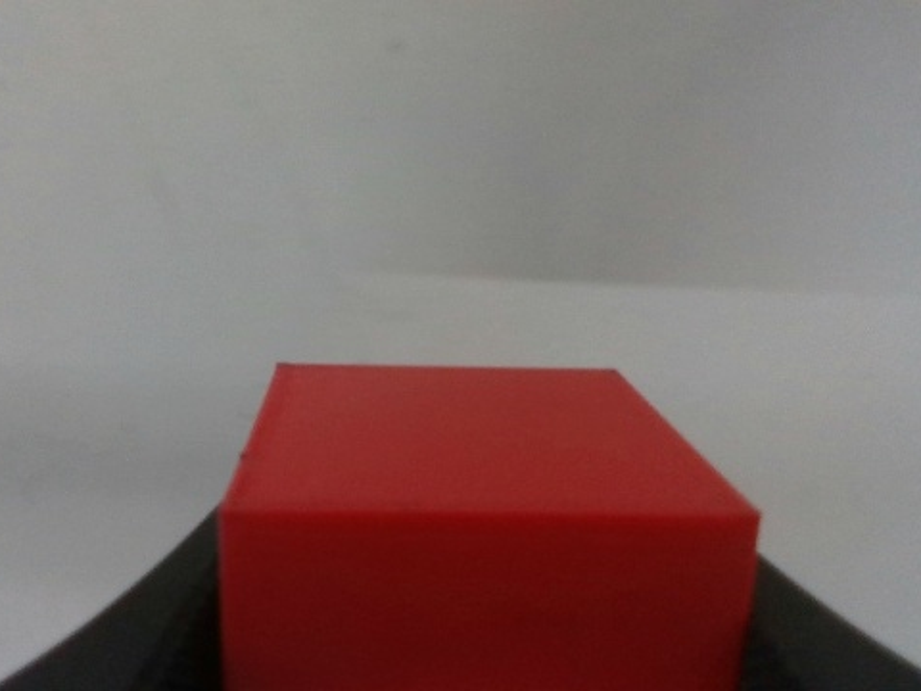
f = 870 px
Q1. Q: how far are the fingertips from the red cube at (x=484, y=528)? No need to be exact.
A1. 1 inch

